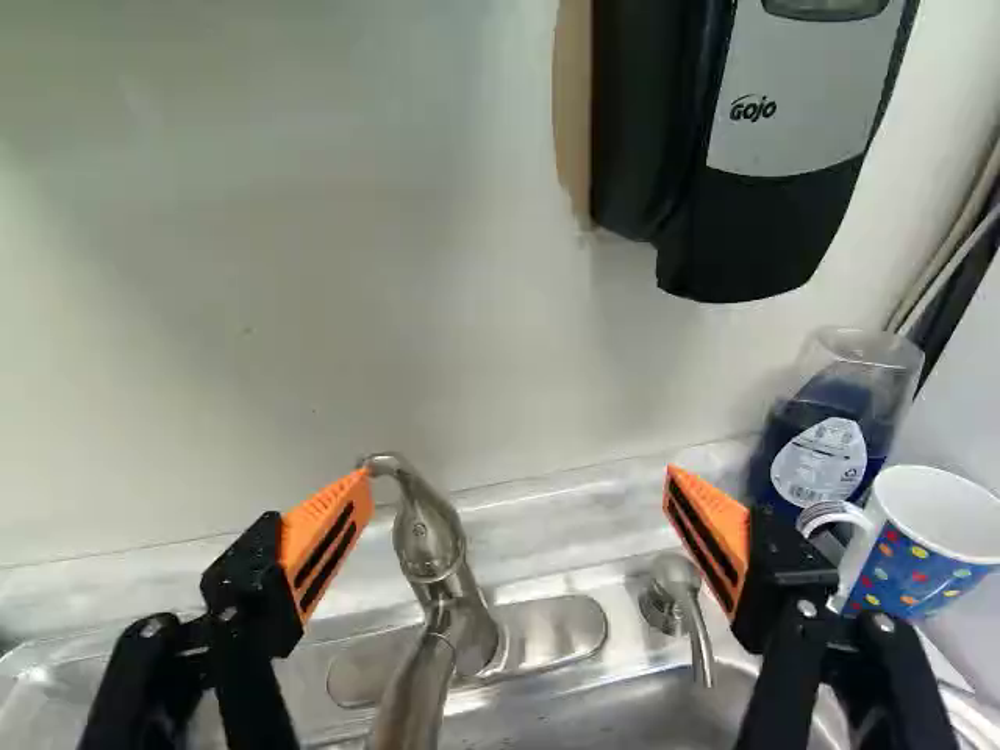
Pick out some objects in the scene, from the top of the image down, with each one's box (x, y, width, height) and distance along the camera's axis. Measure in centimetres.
1. blue dish soap bottle: [745, 328, 178, 194], 30.4 cm
2. silver faucet: [359, 453, 141, 297], 26.6 cm
3. metal sink: [0, 458, 1000, 292], 41.7 cm
4. silver faucet: [639, 552, 75, 136], 34.8 cm

